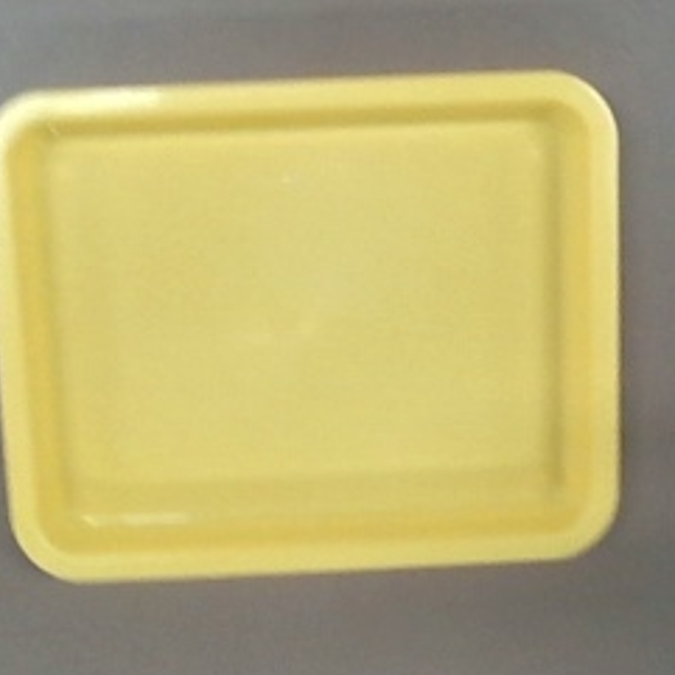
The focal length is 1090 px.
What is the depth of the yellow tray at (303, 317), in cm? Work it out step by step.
Real span ≈ 26.5 cm
Opposite edges: (295, 83), (314, 570)
Span in the image = √((314 - 295)² + (570 - 83)²) = 487 px
Depth = focal length · real span / span in the image = 1090 · 26.5 / 487 = 59.3 cm
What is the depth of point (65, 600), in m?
0.632
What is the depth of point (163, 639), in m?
0.636
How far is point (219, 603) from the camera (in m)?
0.633
